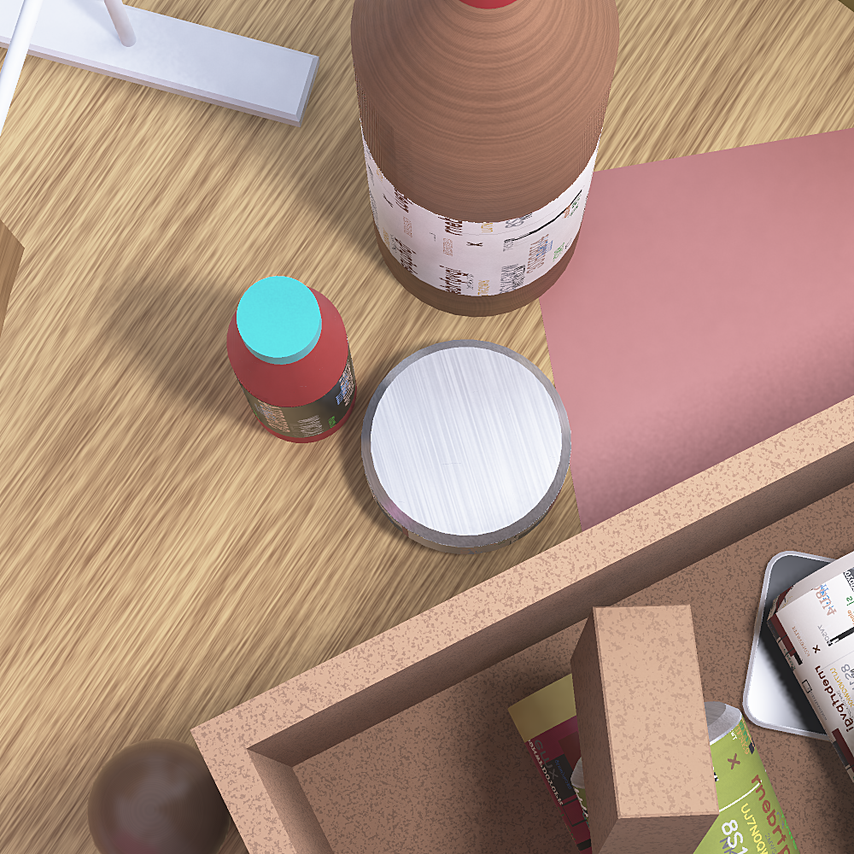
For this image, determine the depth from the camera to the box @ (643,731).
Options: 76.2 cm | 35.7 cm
76.2 cm

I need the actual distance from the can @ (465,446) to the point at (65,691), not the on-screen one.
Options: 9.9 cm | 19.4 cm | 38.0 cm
19.4 cm

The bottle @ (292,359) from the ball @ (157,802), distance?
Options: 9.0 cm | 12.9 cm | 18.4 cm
18.4 cm

